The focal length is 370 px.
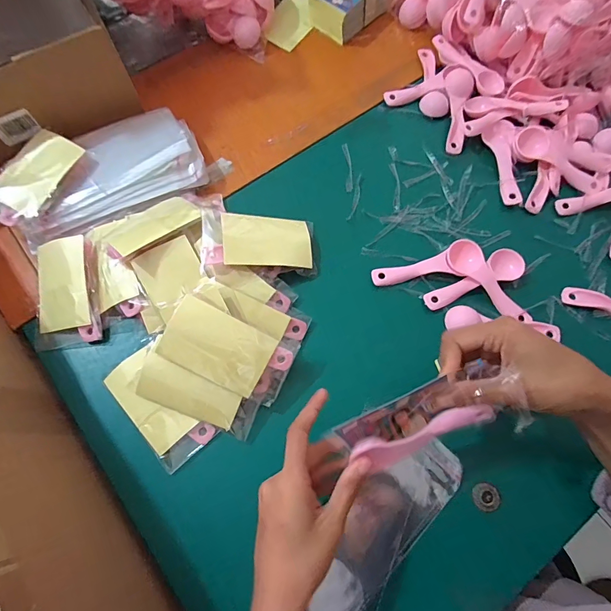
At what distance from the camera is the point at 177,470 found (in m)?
0.337

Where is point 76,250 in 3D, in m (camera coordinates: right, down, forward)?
(-0.230, -0.053, 0.391)

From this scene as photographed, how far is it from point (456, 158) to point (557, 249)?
0.518 feet

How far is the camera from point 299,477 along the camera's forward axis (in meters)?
0.248

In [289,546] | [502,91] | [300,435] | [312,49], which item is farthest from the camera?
[312,49]

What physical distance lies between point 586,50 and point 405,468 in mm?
513

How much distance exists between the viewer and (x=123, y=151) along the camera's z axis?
0.425 meters

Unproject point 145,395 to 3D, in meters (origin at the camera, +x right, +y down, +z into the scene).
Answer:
(-0.147, 0.085, 0.343)

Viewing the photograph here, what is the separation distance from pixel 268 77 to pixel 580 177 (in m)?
0.399

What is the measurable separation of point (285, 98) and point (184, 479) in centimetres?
45.4

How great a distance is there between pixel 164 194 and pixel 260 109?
16.9 centimetres

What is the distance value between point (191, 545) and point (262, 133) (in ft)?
1.478

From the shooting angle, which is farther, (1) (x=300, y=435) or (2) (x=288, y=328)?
(2) (x=288, y=328)

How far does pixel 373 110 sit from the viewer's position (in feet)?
1.587

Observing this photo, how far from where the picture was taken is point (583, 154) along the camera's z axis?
43.7 cm

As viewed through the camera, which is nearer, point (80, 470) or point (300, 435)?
point (300, 435)

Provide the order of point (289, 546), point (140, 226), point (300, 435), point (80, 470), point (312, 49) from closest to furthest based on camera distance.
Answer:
point (289, 546)
point (300, 435)
point (80, 470)
point (140, 226)
point (312, 49)

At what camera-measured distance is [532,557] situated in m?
0.310

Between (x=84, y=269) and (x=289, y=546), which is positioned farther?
(x=84, y=269)

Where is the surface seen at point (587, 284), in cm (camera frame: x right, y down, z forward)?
(29.8, -2.0, 38.4)

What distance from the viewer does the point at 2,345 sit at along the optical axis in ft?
1.195

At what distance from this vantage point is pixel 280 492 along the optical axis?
0.249m

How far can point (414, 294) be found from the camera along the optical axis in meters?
0.392
